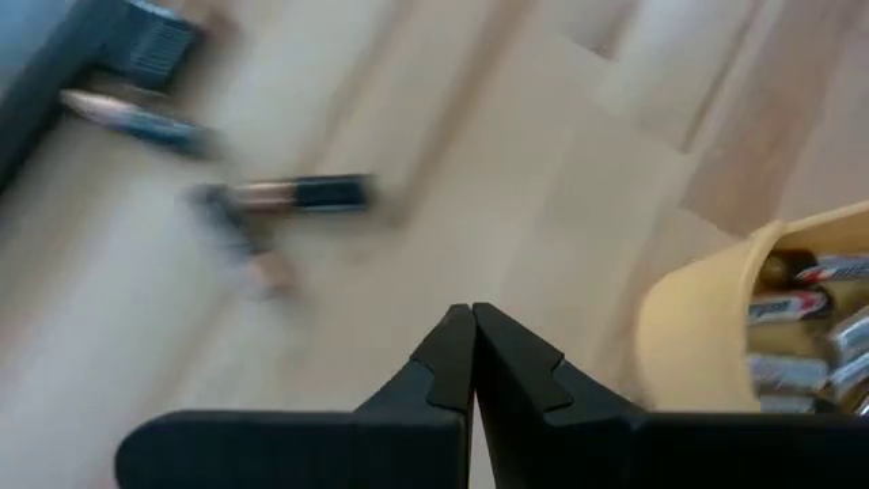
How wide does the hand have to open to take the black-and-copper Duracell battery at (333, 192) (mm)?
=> around 14 mm
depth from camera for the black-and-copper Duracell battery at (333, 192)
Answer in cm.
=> around 17.3 cm
